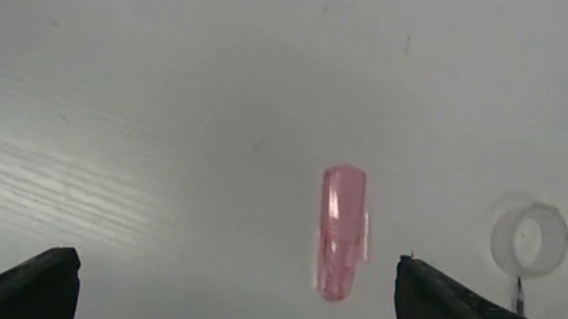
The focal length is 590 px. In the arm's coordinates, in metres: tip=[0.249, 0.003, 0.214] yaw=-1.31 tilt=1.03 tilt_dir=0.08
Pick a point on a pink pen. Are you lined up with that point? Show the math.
Pink pen: pixel (343, 218)
Spot straight below the gripper: (148, 269)
Gap right in the picture ~ 0.118 m
Gap up in the picture ~ 0.033 m
Picture right, in the arm's axes = (cos(yaw), sin(yaw)) = (cos(-1.31), sin(-1.31)) = (0.258, -0.966)
Picture up, in the arm's axes = (-sin(yaw), cos(yaw)) = (0.966, 0.258)
Move = gap right * picture right + gap up * picture up = 0.118 * (0.258, -0.966) + 0.033 * (0.966, 0.258) = (0.062, -0.105) m
Target = tip + move = (0.249, 0.003) + (0.062, -0.105) = (0.311, -0.102) m
Distance to move = sqrt(0.062**2 + (-0.105)**2) = 0.122 m
Lined up (within 0.02 m)? 0.122 >= 0.02, so no
